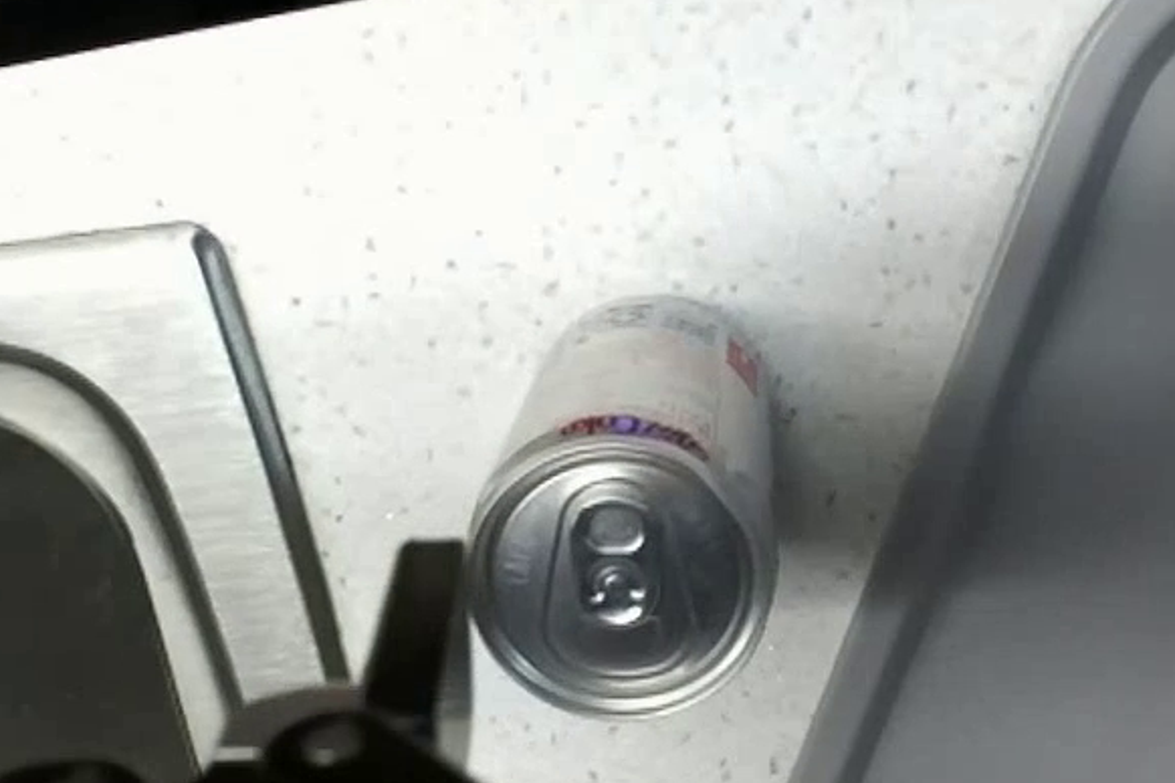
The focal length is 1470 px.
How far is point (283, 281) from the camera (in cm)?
36.0
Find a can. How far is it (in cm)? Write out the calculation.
Location: (624, 507)
Edge pixels: (477, 506), (770, 506)
Apparent size = 770 - 477 = 293 px
Actual size ≈ 5.2 cm
Depth = focal length × actual size / apparent size = 1470 × 5.2 / 293 = 26.1 cm
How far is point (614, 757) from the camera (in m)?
0.389
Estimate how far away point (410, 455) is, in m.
0.370
